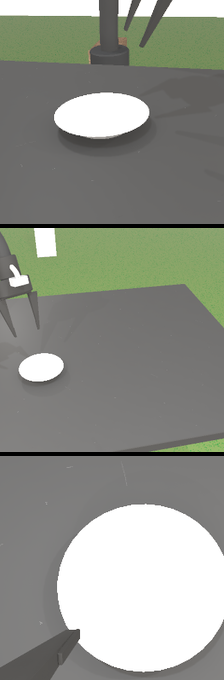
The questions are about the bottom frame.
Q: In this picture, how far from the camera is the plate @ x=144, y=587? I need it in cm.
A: 28.1
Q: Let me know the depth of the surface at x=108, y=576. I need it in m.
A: 0.286
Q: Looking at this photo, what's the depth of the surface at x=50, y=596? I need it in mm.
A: 290
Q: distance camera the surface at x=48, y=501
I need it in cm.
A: 31.7
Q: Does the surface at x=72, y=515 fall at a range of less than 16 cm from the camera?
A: Nope
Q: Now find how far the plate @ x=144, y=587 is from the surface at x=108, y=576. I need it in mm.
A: 33
